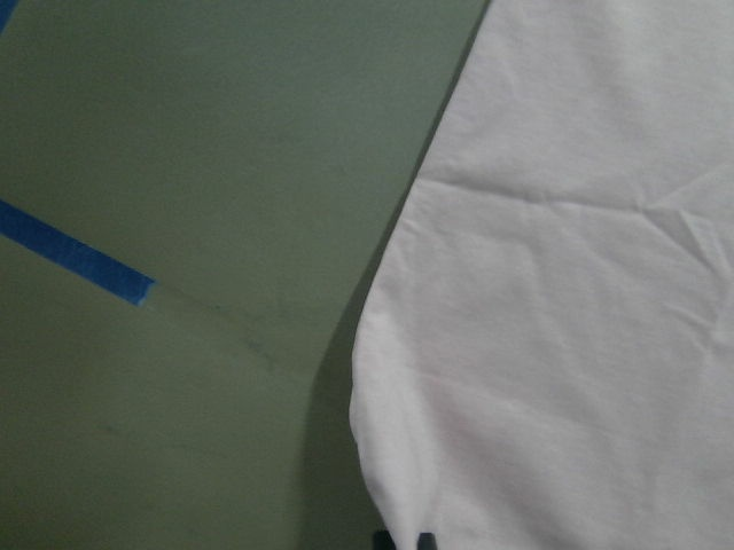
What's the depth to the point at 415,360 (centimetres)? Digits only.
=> 17.1
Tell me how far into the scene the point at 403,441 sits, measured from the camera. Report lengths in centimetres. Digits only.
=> 16.3
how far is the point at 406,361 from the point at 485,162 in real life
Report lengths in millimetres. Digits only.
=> 70
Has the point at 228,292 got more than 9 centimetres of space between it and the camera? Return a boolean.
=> true
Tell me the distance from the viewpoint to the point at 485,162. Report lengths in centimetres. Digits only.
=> 17.4
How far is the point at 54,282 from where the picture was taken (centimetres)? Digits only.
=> 17.7
